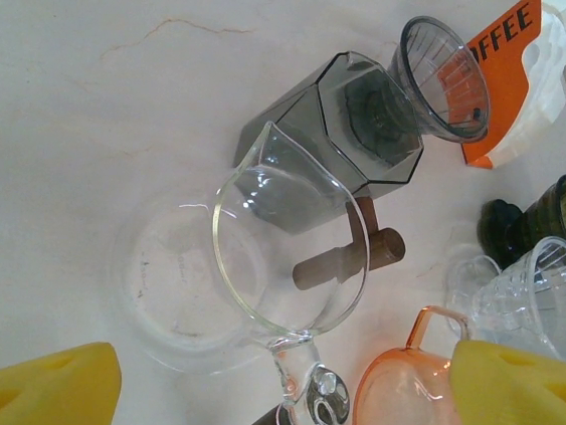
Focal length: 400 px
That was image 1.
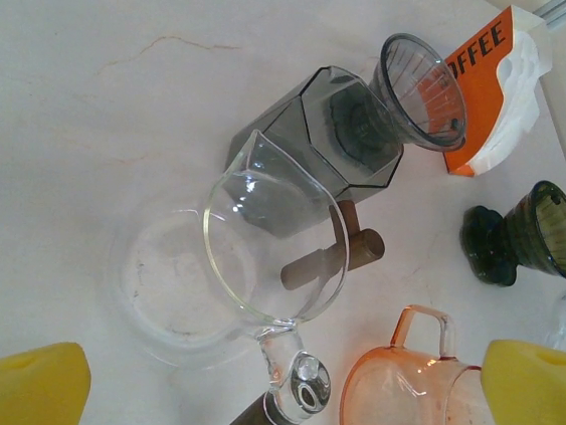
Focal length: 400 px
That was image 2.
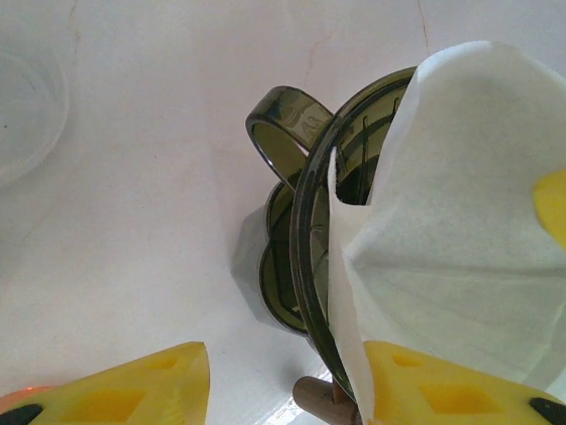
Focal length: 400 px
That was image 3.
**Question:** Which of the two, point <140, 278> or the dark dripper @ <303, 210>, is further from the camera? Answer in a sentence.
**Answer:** Point <140, 278> sits farther back.

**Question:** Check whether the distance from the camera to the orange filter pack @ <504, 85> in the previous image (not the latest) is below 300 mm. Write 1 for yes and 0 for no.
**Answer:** 0

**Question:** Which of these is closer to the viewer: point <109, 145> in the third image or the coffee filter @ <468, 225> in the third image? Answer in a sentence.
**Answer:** The coffee filter @ <468, 225> in the third image sits closer.

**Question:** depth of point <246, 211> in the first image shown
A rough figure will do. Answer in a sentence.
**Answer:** That's 276 mm.

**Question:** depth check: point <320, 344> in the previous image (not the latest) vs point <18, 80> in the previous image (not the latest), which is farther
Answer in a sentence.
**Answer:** Point <320, 344> in the previous image (not the latest) is deeper.

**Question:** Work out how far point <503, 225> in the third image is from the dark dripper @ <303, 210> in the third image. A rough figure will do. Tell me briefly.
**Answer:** Estimated: 76 mm.

